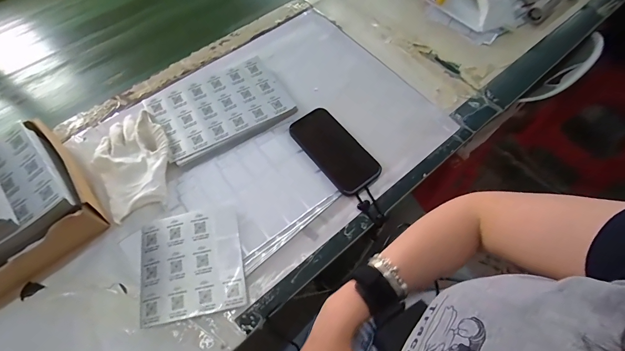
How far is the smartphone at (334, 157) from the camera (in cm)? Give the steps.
Edge pixels: (304, 115), (366, 185)
Real size across the line of sight ≈ 14.5 cm
Size in the image = sqrt((366 - 304)^2 + (185 - 115)^2) = 94 px
Focal length ≈ 320 px
Depth = focal length * real size / size in the image = 320 * 14.5 / 94 = 49.4 cm
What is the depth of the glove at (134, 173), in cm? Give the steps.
Edge pixels: (124, 117), (161, 202)
Real size across the line of sight ≈ 13.7 cm
Size in the image = sqrt((161 - 124)^2 + (202 - 117)^2) = 93 px
Depth = focal length * real size / size in the image = 320 * 13.7 / 93 = 47.1 cm
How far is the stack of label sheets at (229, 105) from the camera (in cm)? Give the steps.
Edge pixels: (165, 134), (281, 82)
Real size across the line of sight ≈ 20.6 cm
Size in the image = sqrt((281 - 165)^2 + (134 - 82)^2) = 127 px
Depth = focal length * real size / size in the image = 320 * 20.6 / 127 = 51.9 cm
